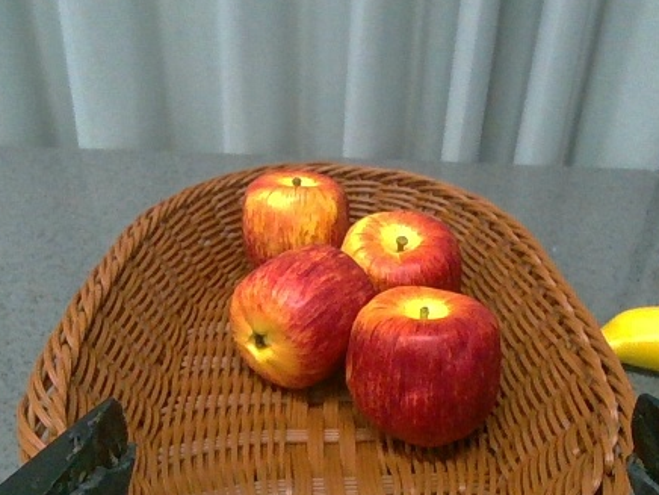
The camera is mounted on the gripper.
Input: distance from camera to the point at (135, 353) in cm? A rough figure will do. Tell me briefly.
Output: 30 centimeters from the camera.
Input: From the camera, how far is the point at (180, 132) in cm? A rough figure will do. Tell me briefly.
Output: The camera is 72 centimeters from the point at (180, 132).
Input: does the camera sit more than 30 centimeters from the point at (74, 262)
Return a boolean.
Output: true
